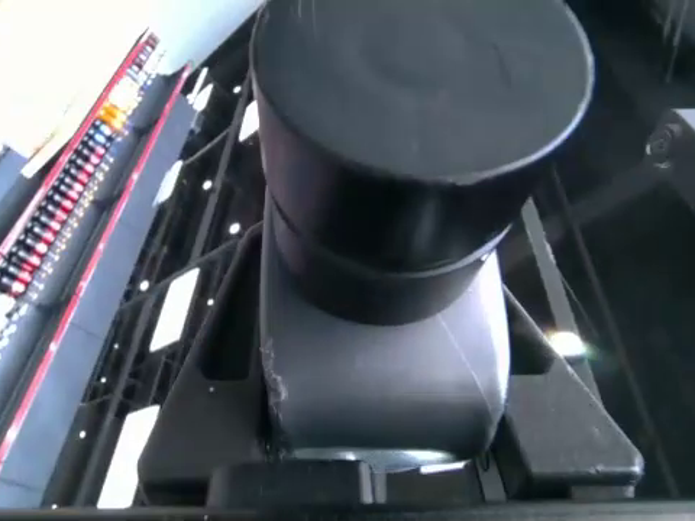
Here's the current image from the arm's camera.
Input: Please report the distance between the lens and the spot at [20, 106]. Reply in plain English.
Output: It's roughly 74 centimeters from the lens.
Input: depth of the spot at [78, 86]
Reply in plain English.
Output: Roughly 88 centimeters from the viewpoint.
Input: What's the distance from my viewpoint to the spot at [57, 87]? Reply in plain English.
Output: That's 85 centimeters.
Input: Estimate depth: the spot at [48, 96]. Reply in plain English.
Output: Depth: 83 centimeters.
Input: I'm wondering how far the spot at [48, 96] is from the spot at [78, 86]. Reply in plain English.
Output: It's about 7 centimeters.
